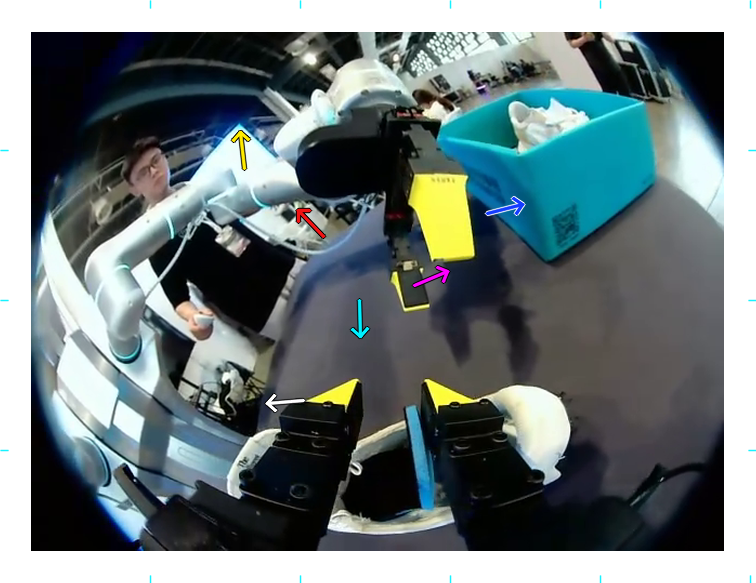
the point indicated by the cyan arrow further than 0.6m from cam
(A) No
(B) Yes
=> A
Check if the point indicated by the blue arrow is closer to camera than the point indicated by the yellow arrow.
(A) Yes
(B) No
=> A
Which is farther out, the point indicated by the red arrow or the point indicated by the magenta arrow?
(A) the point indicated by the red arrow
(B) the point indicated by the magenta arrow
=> A
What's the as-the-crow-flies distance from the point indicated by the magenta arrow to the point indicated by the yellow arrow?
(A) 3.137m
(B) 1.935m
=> B
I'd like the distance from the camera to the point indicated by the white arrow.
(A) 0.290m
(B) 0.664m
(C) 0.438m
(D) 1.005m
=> C
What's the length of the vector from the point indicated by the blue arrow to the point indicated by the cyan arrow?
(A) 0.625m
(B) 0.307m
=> B
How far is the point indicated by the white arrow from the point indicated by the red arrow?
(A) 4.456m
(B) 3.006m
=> A
